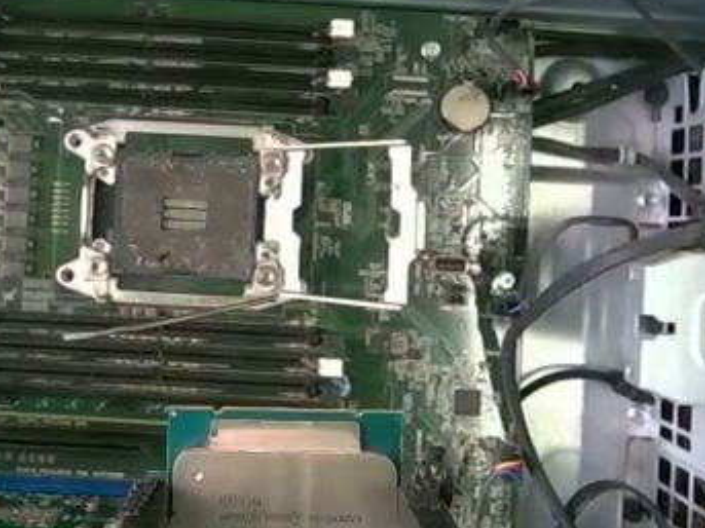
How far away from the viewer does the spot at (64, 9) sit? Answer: Looks like 0.320 metres.
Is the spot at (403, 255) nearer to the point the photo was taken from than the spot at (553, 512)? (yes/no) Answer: Yes
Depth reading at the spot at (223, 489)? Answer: The spot at (223, 489) sits about 0.156 metres away.
